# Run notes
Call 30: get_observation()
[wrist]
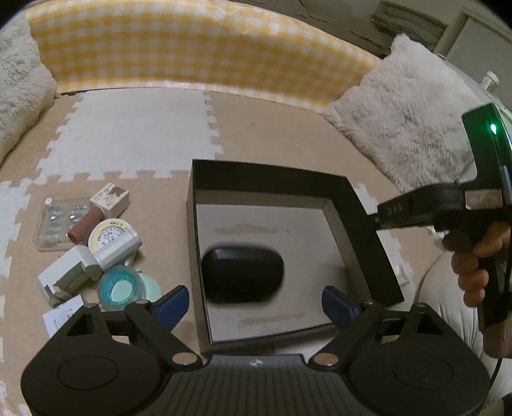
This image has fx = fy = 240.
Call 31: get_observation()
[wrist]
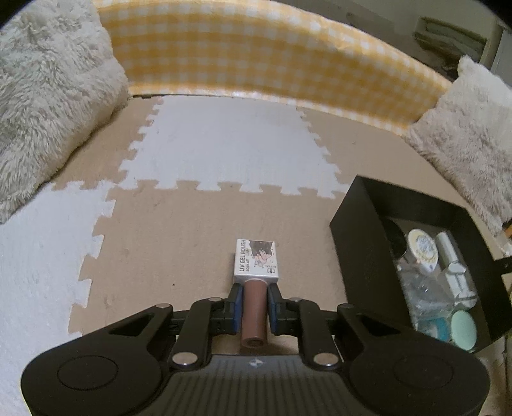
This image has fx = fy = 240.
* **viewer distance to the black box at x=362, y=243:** 18 centimetres
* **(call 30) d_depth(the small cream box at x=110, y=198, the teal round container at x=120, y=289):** 4 centimetres
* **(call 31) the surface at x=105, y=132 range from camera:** 30 centimetres
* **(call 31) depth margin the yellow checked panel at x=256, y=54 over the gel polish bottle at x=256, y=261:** 20 centimetres
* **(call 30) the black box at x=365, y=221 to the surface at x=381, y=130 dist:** 33 centimetres
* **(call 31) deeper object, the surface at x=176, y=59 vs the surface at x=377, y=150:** the surface at x=377, y=150
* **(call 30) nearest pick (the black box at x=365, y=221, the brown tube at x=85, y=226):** the brown tube
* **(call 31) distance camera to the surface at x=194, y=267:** 19 centimetres
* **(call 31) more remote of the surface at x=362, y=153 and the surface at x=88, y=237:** the surface at x=362, y=153
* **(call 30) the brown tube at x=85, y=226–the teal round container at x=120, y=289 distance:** 8 centimetres
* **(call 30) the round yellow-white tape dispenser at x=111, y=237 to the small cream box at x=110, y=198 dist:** 5 centimetres
